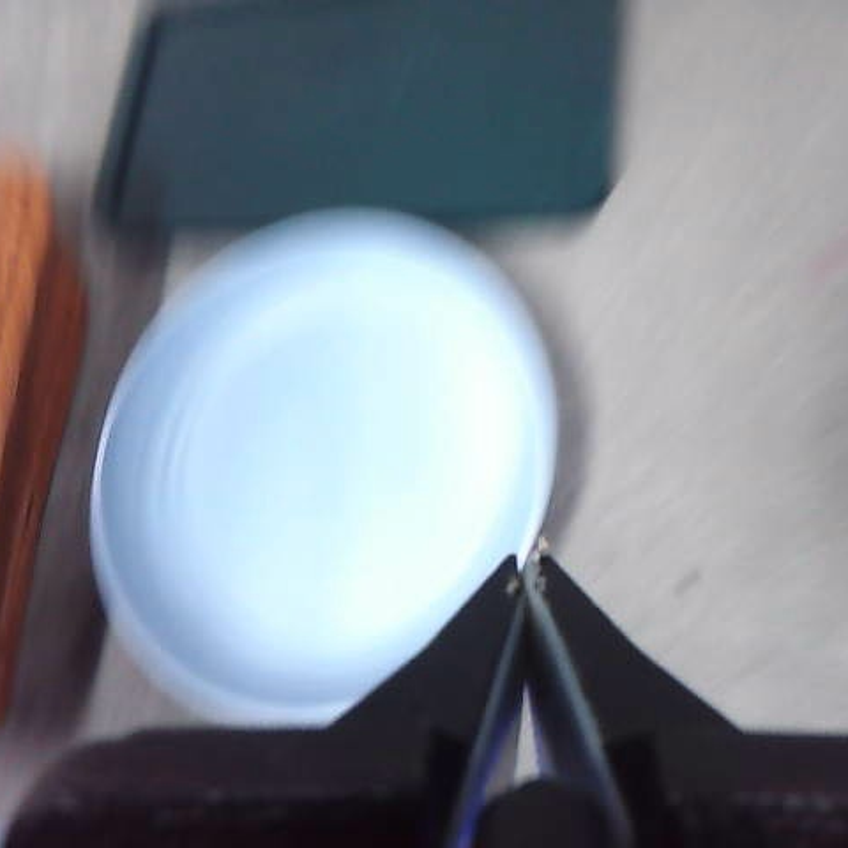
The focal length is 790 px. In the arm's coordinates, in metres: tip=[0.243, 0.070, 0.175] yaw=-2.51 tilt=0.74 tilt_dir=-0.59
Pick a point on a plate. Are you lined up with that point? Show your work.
Plate: at (322, 444)
Going straight down, the gripper lands at: (667, 650)
Gap right in the picture ≈ -0.140 m
Gap up in the picture ≈ 0.084 m
Picture right, in the arm's axes = (cos(yaw), sin(yaw)) = (cos(-2.51), sin(-2.51)) = (-0.807, -0.590)
Picture up, in the arm's axes = (-sin(yaw), cos(yaw)) = (0.590, -0.807)
Move = gap right × picture right + gap up × picture up = -0.140 × (-0.807, -0.590) + 0.084 × (0.590, -0.807) = (0.163, 0.015) m
Target = tip + move = (0.243, 0.070) + (0.163, 0.015) = (0.406, 0.085) m
Distance to move = √(0.163² + 0.015²) = 0.164 m
Lined up (within 0.02 m)? 0.164 ≥ 0.02, so no
